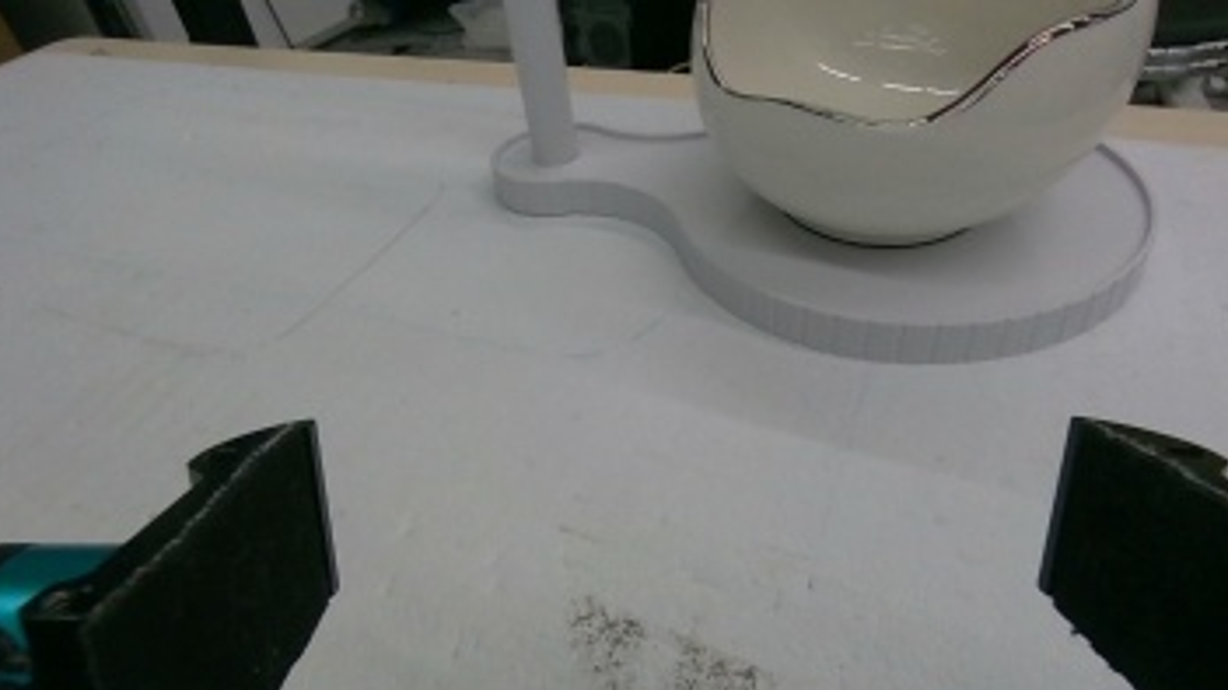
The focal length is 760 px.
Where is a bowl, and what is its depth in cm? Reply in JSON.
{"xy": [914, 120], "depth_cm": 20.4}
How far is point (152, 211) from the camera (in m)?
0.371
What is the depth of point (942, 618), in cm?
17.9
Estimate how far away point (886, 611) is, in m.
0.182
